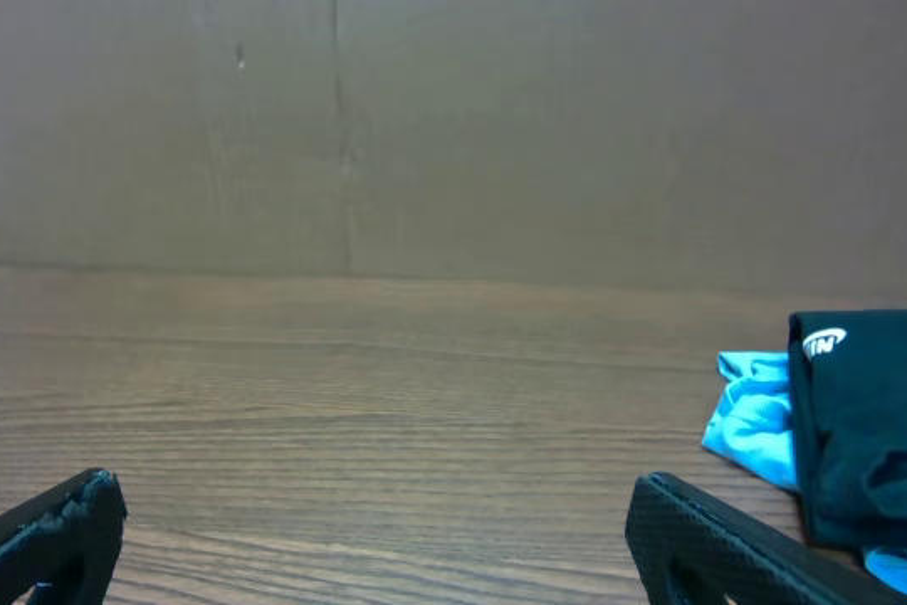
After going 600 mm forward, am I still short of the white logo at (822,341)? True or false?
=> false
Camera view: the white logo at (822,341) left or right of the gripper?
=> Pretty sure it's right.
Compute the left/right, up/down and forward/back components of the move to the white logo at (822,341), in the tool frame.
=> It's 290 mm to the right, 99 mm down and 239 mm forward.
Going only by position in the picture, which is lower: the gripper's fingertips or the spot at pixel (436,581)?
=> The spot at pixel (436,581) is lower in the picture.
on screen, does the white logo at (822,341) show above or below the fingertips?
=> In the photo, the white logo at (822,341) is above the fingertips.
